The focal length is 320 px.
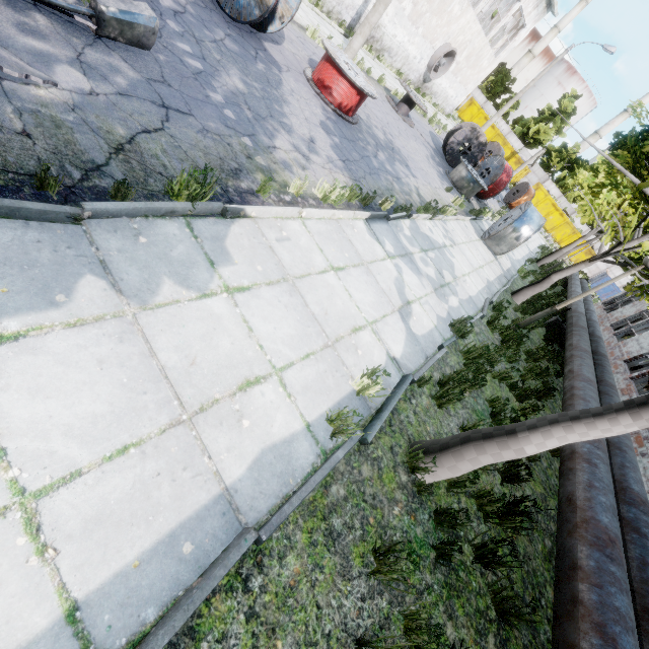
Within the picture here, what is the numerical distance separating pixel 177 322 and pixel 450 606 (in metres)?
3.87

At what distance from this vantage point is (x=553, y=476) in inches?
250

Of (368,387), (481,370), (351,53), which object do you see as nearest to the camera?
(368,387)

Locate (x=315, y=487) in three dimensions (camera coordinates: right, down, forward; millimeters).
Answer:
(-79, 1494, 2979)

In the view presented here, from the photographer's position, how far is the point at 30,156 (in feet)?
9.25

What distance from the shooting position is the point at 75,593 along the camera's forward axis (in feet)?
5.75

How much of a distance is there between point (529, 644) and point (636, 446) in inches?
324

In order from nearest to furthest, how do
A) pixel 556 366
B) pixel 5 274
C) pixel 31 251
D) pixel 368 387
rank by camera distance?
pixel 5 274
pixel 31 251
pixel 368 387
pixel 556 366

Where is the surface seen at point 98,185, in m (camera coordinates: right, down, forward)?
(-2.16, -1.34, 3.11)

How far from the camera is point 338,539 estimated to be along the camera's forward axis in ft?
9.39

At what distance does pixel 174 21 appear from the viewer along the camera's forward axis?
5762 millimetres

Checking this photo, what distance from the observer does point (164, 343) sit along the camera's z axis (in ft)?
8.98

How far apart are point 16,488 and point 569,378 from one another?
8722mm

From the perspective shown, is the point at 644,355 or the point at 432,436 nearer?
the point at 432,436

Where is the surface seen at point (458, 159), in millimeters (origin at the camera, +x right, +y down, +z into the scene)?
(7253, -8895, 17516)

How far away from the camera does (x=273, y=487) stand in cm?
273

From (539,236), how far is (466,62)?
17140 millimetres

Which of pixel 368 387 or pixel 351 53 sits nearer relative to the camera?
pixel 368 387

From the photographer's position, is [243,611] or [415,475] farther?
[415,475]

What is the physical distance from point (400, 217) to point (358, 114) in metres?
5.16

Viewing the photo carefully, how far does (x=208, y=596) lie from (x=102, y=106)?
4.81 metres

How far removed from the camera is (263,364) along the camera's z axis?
10.7 ft

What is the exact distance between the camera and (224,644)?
80.1 inches
